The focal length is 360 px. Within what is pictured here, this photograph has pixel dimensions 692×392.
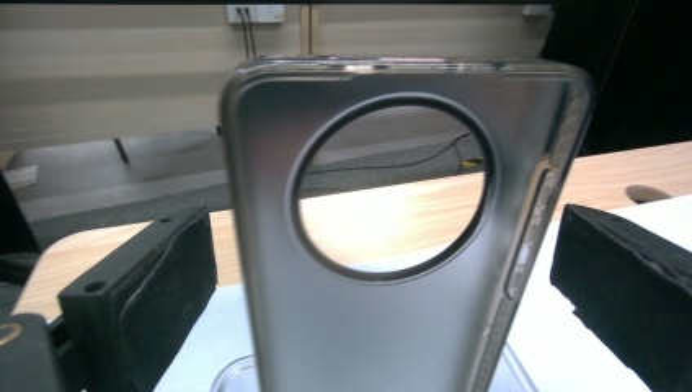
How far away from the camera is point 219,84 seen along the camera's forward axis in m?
1.194

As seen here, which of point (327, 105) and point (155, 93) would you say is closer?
point (327, 105)

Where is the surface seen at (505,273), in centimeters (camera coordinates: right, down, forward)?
(4.5, 2.2, 10.1)

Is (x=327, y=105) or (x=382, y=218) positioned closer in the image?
(x=327, y=105)

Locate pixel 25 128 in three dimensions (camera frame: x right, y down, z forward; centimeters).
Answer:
(-96.9, -20.5, 106.1)

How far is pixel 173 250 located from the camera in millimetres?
73

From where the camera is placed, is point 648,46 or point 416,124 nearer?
point 648,46

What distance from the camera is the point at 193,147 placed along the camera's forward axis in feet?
5.649

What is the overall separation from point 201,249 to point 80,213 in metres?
1.579

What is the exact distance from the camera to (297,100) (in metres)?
0.064

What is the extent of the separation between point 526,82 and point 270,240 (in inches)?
2.53

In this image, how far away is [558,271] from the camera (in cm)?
8.9

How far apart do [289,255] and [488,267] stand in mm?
56

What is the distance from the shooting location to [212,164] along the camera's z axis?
5.307 ft

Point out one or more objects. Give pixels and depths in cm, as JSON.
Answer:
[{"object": "phone case", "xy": [392, 237], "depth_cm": 27.5}]

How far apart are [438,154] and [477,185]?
1440 millimetres

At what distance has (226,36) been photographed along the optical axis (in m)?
1.114

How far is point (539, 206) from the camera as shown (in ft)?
0.292
